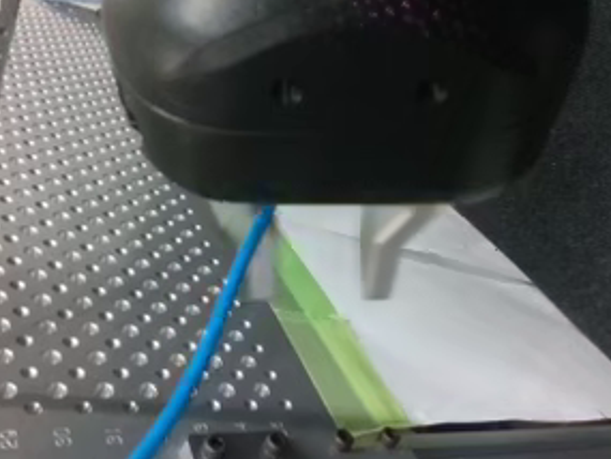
hey which is further back, pixel (x=80, y=67) or pixel (x=61, y=187)
[a] pixel (x=80, y=67)
[b] pixel (x=61, y=187)

a

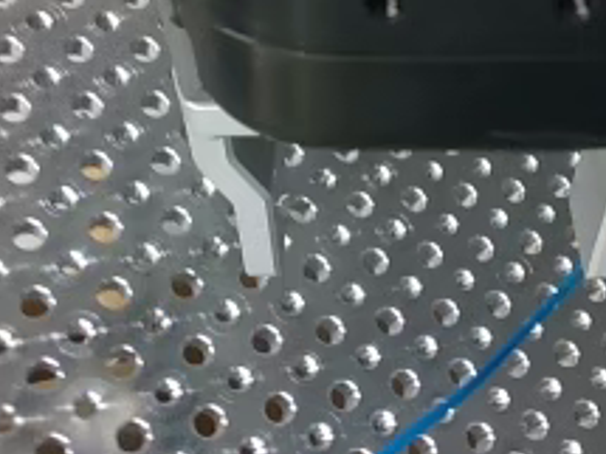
hey which is further back, pixel (x=460, y=246) or pixel (x=18, y=314)
[a] pixel (x=18, y=314)
[b] pixel (x=460, y=246)

b

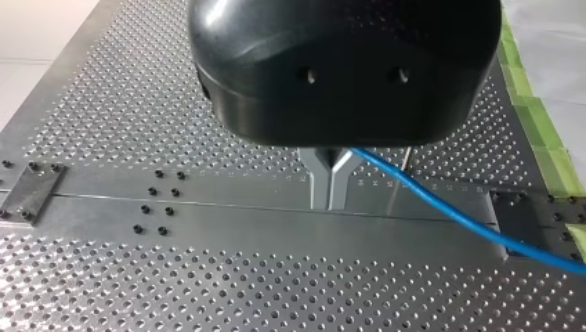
hey which is further back, pixel (x=89, y=98) or pixel (x=8, y=307)
[a] pixel (x=8, y=307)
[b] pixel (x=89, y=98)

b

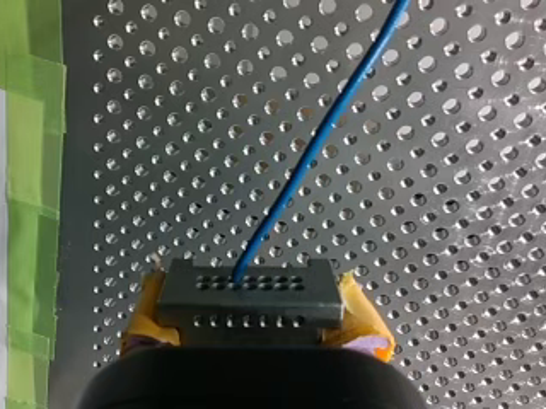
hey which is further back, pixel (x=72, y=55) or pixel (x=166, y=224)
[a] pixel (x=72, y=55)
[b] pixel (x=166, y=224)

b

